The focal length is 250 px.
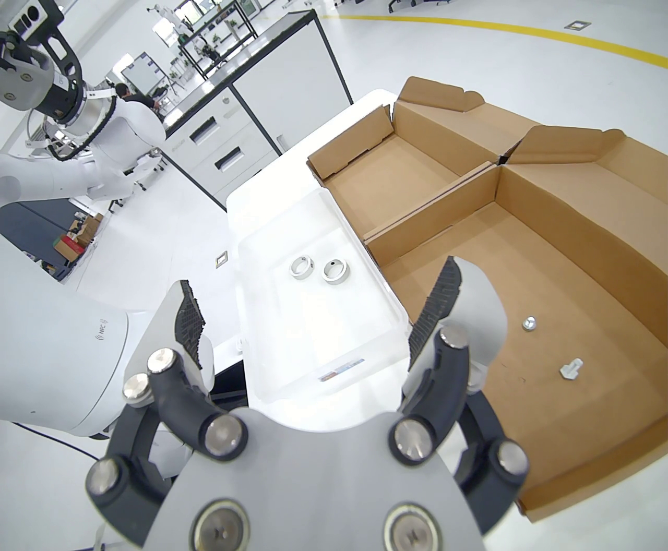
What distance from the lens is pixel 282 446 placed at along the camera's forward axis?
0.175 feet

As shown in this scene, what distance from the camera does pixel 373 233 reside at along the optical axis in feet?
1.195

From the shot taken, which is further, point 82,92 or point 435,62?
point 435,62

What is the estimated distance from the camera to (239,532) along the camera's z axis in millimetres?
42

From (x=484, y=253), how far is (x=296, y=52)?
94.8 cm

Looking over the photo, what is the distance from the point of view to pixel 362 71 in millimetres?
2451

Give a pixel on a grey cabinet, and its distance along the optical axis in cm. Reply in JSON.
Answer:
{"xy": [251, 130], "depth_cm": 98.9}

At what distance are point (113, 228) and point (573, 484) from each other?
5.171 metres

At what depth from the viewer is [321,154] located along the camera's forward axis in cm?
57.5

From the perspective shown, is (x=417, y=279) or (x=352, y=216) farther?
(x=352, y=216)

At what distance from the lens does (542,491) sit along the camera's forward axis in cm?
18.7

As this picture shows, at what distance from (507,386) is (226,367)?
84.7 centimetres

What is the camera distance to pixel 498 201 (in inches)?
14.27

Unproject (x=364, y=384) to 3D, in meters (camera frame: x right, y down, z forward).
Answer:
(0.056, 0.158, 0.330)

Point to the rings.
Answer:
(335, 280)

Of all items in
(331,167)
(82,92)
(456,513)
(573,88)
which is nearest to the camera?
(456,513)

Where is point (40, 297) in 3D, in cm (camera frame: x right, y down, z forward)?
(-41.0, 4.6, 34.7)

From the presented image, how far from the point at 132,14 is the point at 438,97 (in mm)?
5916

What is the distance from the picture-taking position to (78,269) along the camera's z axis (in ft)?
12.200
